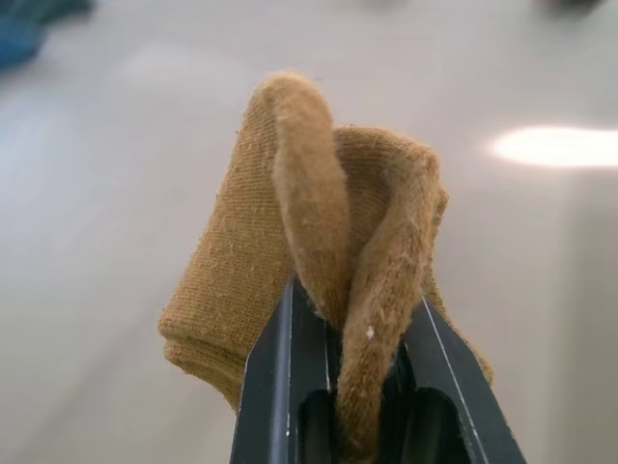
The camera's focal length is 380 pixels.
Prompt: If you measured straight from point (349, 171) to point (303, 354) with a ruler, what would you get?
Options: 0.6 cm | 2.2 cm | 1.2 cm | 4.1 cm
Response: 4.1 cm

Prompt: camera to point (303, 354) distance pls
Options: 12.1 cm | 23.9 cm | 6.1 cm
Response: 6.1 cm

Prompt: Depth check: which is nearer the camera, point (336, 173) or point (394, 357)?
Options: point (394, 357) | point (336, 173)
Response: point (394, 357)

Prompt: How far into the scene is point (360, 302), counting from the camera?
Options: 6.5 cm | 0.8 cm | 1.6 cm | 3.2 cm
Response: 6.5 cm

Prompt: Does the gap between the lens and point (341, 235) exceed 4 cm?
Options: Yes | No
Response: Yes

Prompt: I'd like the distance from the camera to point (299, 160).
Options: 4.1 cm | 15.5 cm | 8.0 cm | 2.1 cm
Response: 8.0 cm

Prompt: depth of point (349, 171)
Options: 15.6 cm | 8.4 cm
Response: 8.4 cm

